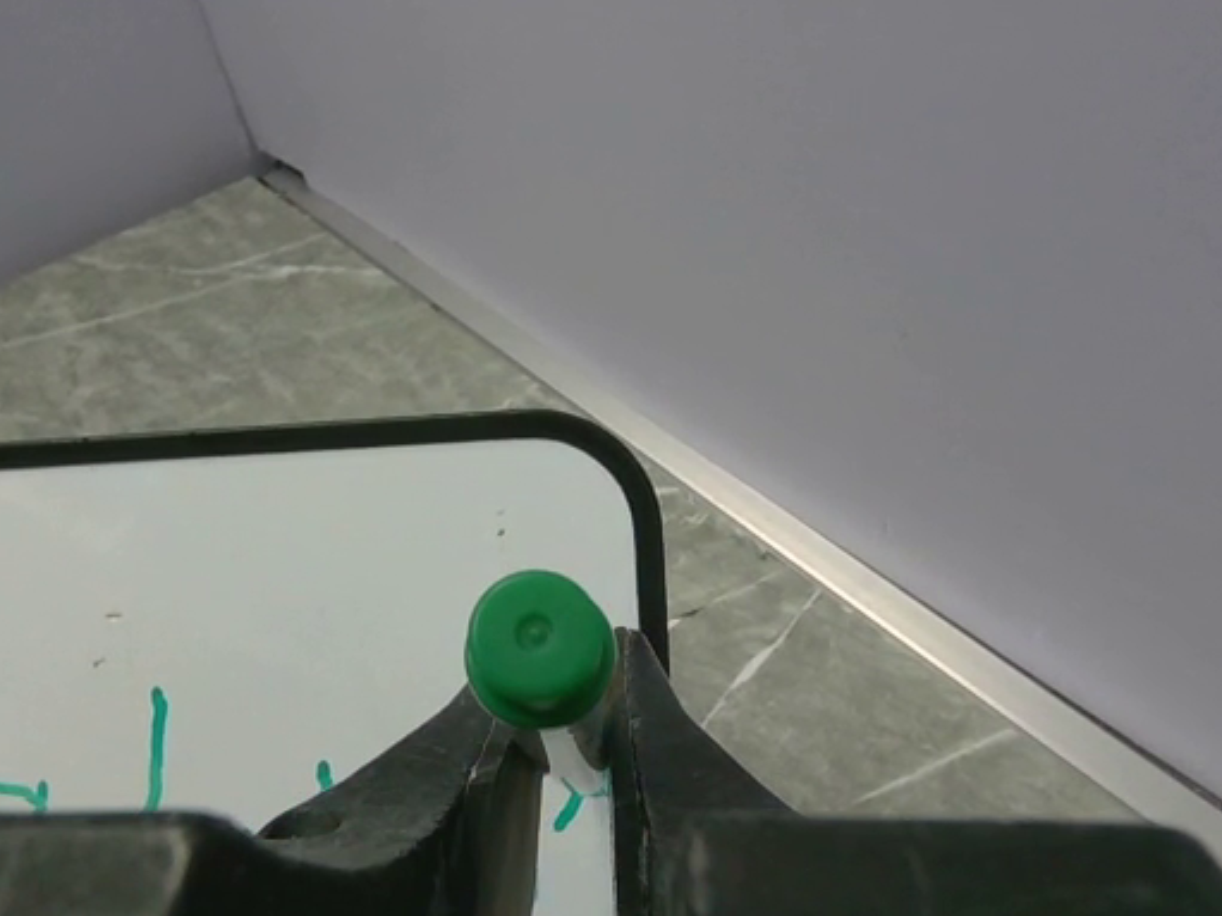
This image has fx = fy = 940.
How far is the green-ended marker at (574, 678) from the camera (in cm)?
9.5
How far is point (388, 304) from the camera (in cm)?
55.8
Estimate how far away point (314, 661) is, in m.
0.195
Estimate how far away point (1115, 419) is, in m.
0.287
